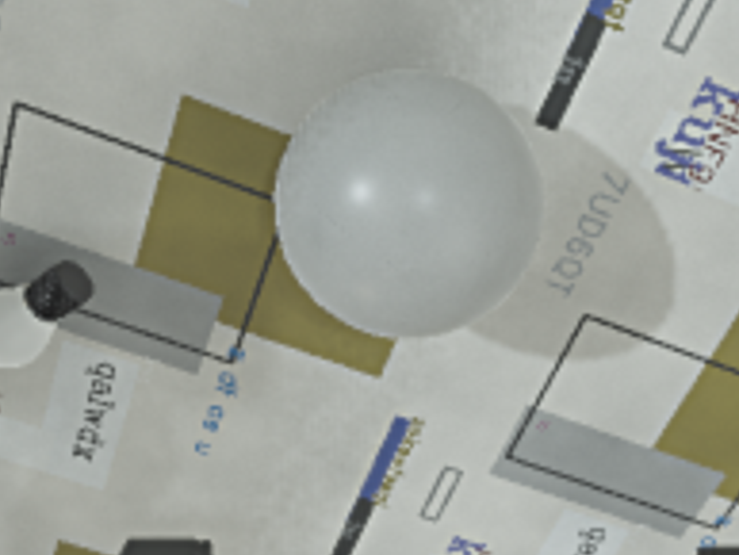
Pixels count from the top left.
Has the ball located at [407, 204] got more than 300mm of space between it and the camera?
no
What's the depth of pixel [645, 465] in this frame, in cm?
Roughly 30.7cm from the viewpoint.
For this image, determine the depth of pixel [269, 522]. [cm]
The camera is 33.1cm from pixel [269, 522].
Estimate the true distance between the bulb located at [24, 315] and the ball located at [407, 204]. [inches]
It comes to 5.2in.
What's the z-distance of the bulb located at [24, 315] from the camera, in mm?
Maybe 278mm.
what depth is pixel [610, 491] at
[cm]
Maybe 31.3cm.
